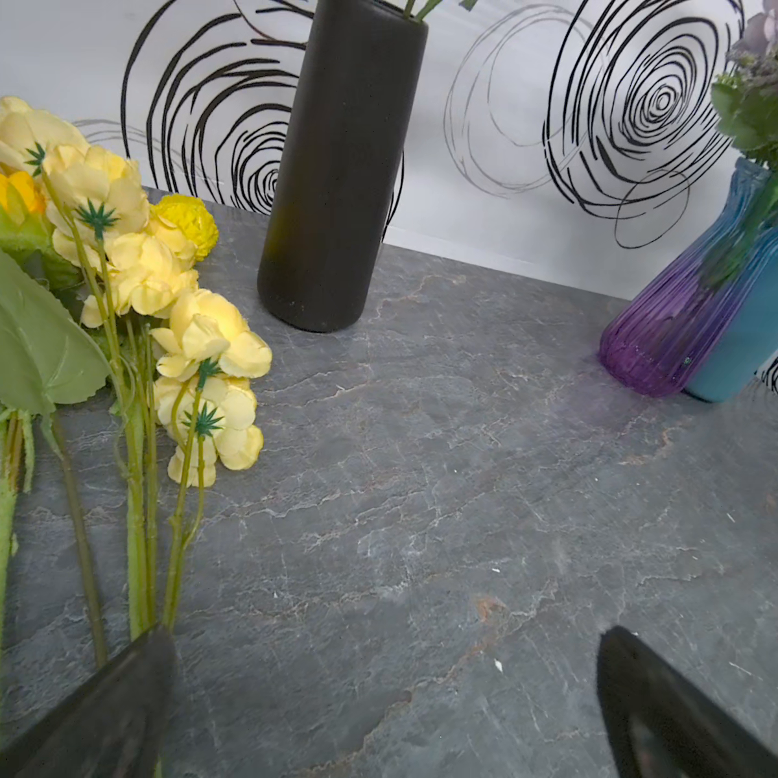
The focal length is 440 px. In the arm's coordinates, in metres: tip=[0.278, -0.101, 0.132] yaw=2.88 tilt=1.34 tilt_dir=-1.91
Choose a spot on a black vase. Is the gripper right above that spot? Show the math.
Black vase: pixel (364, 50)
Where the gripper would land: (279, 772)
Offset right in the picture: about -0.041 m (measured in the arm's xy plane; from this camera angle, the point appears right of the landing spot)
Offset up in the picture: about 0.283 m
Picture right, in the arm's axes = (cos(yaw), sin(yaw)) = (cos(2.88), sin(2.88)) = (-0.966, 0.259)
Picture up, in the arm's axes = (-sin(yaw), cos(yaw)) = (-0.259, -0.966)
Move = offset right * picture right + offset up * picture up = -0.041 * (-0.966, 0.259) + 0.283 * (-0.259, -0.966) = (-0.034, -0.284) m
Target = tip + move = (0.278, -0.101) + (-0.034, -0.284) = (0.244, -0.385) m
Distance to move = sqrt((-0.034)^2 + (-0.284)^2) = 0.286 m
Lined up (within 0.02 m)? 0.286 >= 0.02, so no
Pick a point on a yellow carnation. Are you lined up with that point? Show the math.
Yellow carnation: pixel (182, 209)
Where the gripper would land: (279, 772)
Offset right in the picture: about -0.152 m
Offset up in the picture: about 0.324 m
Picture right, in the arm's axes = (cos(yaw), sin(yaw)) = (cos(2.88), sin(2.88)) = (-0.966, 0.259)
Picture up, in the arm's axes = (-sin(yaw), cos(yaw)) = (-0.259, -0.966)
Move = offset right * picture right + offset up * picture up = -0.152 * (-0.966, 0.259) + 0.324 * (-0.259, -0.966) = (0.063, -0.352) m
Target = tip + move = (0.278, -0.101) + (0.063, -0.352) = (0.341, -0.453) m
Distance to move = sqrt(0.063^2 + (-0.352)^2) = 0.358 m
Lined up (within 0.02 m)? 0.358 >= 0.02, so no
